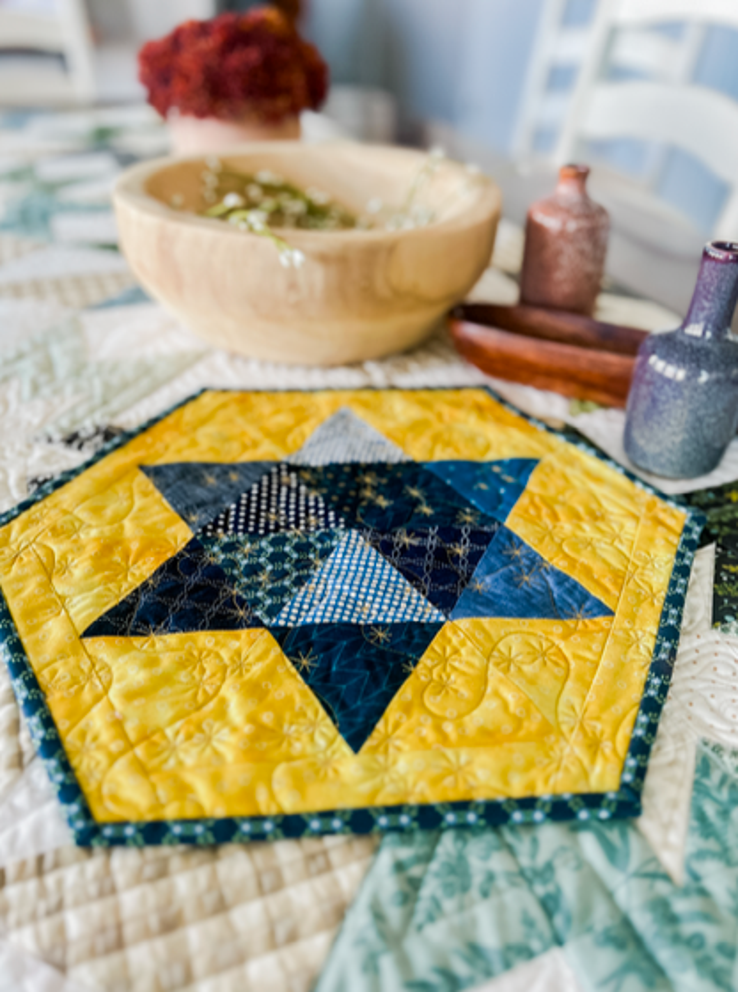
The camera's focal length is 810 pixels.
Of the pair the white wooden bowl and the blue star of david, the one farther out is the white wooden bowl.
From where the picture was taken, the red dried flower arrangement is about 794 mm away.
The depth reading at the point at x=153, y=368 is 611 mm.
